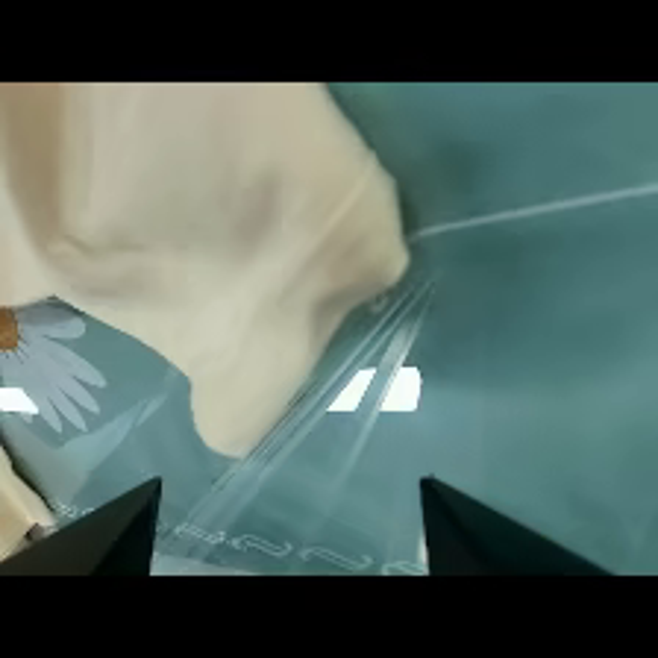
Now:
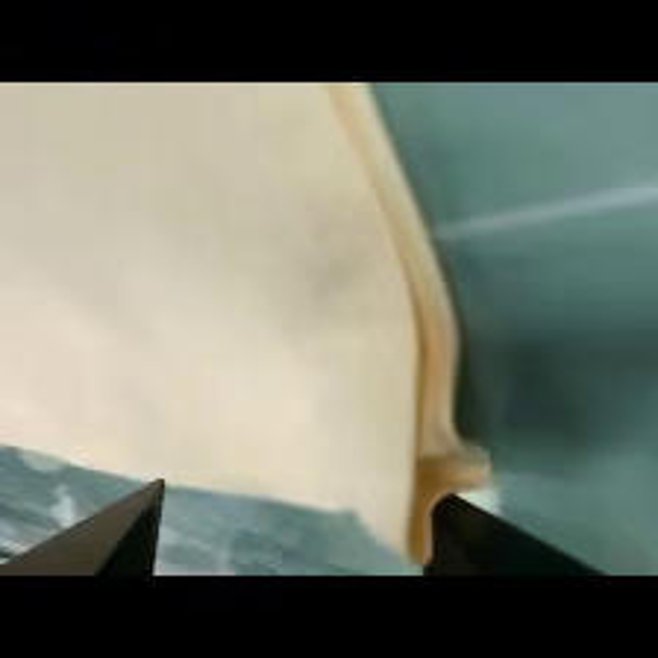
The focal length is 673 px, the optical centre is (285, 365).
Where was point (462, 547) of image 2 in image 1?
on the gripper
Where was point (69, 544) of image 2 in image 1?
on the gripper
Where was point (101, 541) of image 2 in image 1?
on the gripper
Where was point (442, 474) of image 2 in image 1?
moved
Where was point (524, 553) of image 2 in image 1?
on the gripper
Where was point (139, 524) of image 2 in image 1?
on the gripper
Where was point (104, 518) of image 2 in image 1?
on the gripper
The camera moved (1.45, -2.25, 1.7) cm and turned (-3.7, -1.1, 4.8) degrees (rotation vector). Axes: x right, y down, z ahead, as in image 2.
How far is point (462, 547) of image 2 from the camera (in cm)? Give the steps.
Match in image 1: it moves with the camera, so can't triangulate
Estimated depth ≈ 15.9 cm
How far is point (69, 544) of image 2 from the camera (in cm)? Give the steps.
Match in image 1: it moves with the camera, so can't triangulate
Estimated depth ≈ 14.4 cm
